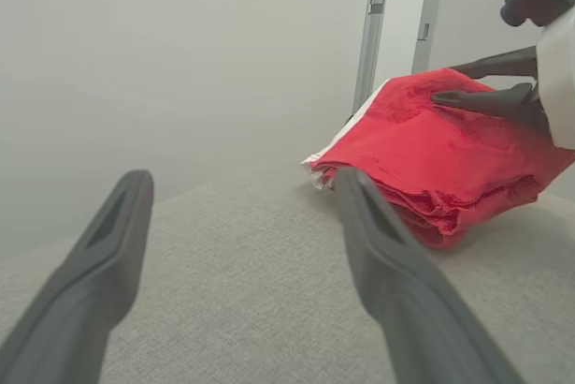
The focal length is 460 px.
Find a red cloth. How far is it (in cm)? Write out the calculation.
Pixel: (461, 165)
Endpoints: (366, 107), (508, 208)
Span in pixels = √((508 - 366)² + (208 - 107)²) = 174 px
Actual span ≈ 13.9 cm
Distance from the camera = focal length · actual span / span in pixels = 460 · 13.9 / 174 = 36.7 cm
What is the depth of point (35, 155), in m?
0.607
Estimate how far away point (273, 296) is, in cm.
27.9
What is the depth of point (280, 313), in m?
0.264
